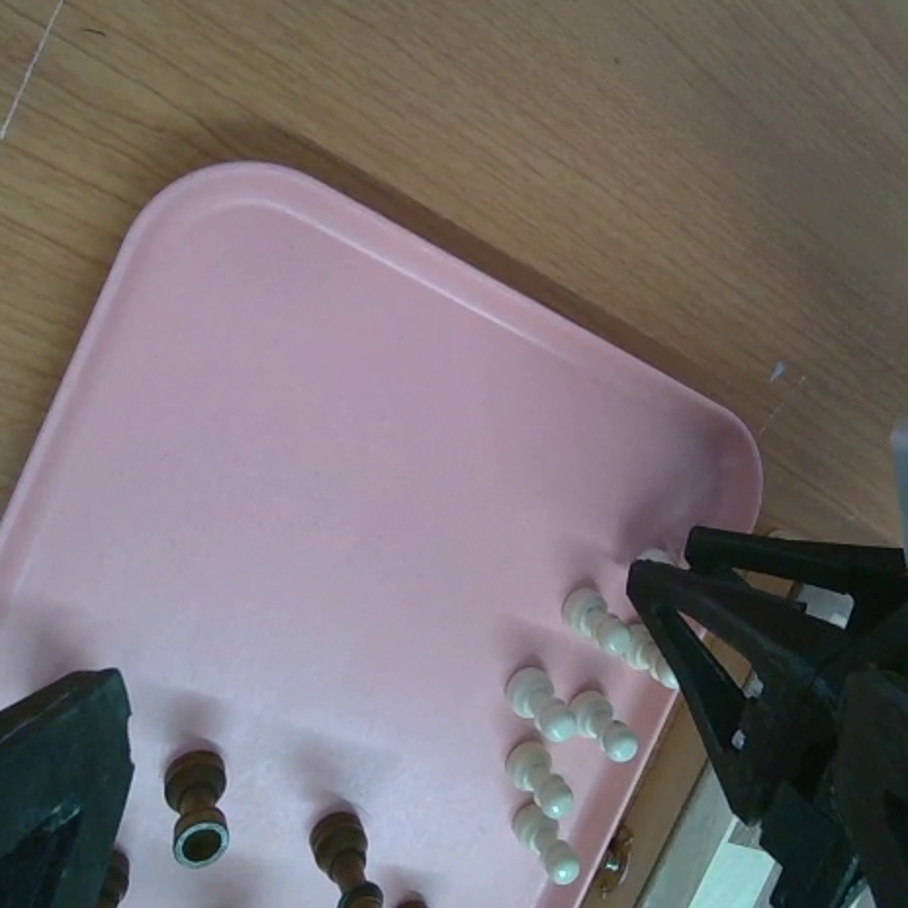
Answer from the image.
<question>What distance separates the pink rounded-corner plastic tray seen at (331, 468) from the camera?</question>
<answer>8.8 in</answer>
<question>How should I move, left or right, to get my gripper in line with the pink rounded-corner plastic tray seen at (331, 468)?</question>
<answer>Left</answer>
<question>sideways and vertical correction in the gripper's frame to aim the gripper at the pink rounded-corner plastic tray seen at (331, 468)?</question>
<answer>Left: 1.7 in / down: 1.1 in</answer>
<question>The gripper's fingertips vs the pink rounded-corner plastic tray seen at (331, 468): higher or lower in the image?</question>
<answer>Lower</answer>
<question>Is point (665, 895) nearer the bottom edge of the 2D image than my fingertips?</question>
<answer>Yes</answer>
